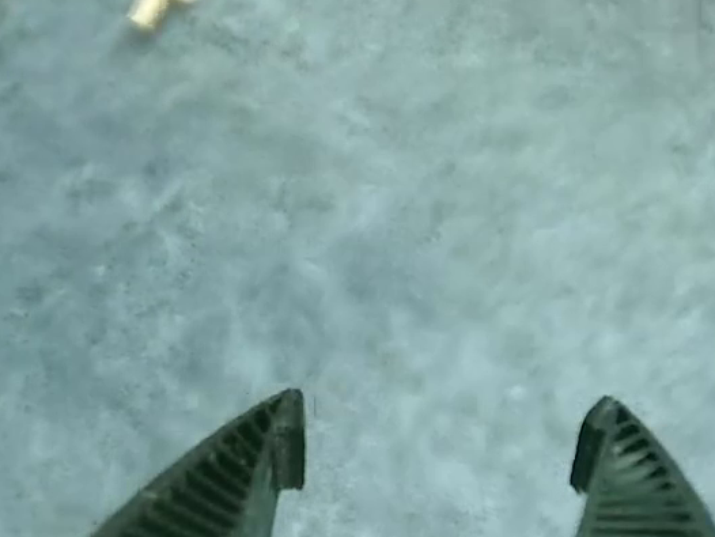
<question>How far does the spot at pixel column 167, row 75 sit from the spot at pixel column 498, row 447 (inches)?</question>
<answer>Approx. 5.3 in.</answer>
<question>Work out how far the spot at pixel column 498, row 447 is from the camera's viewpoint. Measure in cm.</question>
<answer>Approx. 16.3 cm.</answer>
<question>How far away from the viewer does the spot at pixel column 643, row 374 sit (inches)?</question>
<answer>Approx. 6.8 in.</answer>
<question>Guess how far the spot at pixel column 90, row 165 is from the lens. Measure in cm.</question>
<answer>Approx. 16.0 cm.</answer>
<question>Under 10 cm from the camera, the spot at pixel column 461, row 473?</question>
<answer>No.</answer>
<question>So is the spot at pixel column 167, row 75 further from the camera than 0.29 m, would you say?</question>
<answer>No.</answer>
